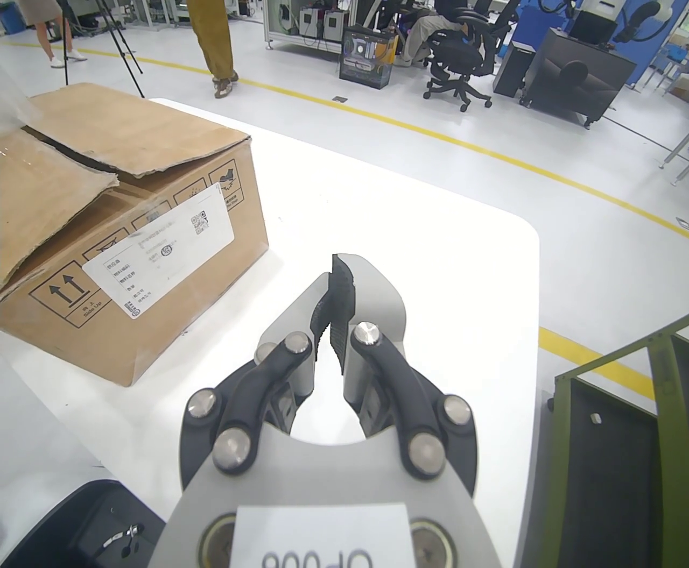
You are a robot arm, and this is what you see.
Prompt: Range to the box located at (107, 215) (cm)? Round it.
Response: approximately 18 cm

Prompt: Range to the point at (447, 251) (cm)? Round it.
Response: approximately 40 cm

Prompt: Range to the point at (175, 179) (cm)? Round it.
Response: approximately 21 cm

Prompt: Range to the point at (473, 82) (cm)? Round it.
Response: approximately 285 cm

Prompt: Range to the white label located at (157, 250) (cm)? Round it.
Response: approximately 22 cm

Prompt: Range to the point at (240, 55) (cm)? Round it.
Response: approximately 280 cm

